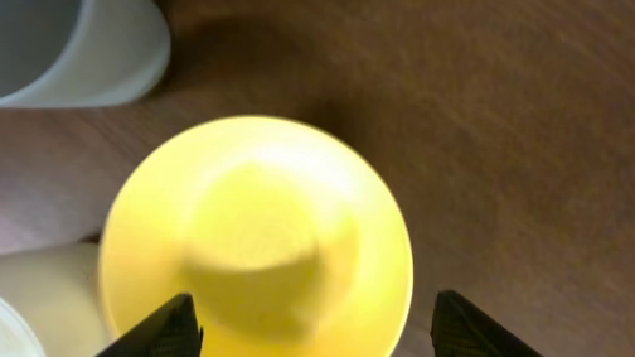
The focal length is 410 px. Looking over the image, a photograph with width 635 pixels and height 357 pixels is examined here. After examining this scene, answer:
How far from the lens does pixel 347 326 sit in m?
0.190

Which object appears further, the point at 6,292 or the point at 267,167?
the point at 267,167

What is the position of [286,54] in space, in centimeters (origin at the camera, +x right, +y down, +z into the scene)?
(-1.5, -6.0, 19.9)

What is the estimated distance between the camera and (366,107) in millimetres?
198

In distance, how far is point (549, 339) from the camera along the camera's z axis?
199mm

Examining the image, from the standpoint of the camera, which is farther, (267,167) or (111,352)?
(267,167)

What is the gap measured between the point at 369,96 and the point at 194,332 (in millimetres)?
139

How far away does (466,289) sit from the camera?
20.0 cm

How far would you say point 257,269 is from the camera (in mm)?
203

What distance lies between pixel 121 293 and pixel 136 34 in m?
0.101

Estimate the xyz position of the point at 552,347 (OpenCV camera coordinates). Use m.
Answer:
(0.115, 0.083, 0.199)

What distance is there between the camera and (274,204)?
20.0cm

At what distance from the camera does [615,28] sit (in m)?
0.189

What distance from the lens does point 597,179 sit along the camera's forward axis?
19.4 cm

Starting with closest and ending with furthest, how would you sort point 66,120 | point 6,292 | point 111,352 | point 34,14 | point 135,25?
point 111,352 → point 6,292 → point 135,25 → point 34,14 → point 66,120

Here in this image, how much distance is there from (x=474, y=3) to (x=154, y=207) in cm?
17.6

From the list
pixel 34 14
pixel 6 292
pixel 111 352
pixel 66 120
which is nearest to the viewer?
pixel 111 352

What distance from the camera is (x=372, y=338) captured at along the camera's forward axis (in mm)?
169

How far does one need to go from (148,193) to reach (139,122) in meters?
0.052

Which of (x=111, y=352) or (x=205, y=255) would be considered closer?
(x=111, y=352)

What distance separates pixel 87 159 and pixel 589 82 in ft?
0.819

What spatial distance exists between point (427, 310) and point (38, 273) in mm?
168

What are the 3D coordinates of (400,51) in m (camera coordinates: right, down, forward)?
(0.040, -0.062, 0.196)
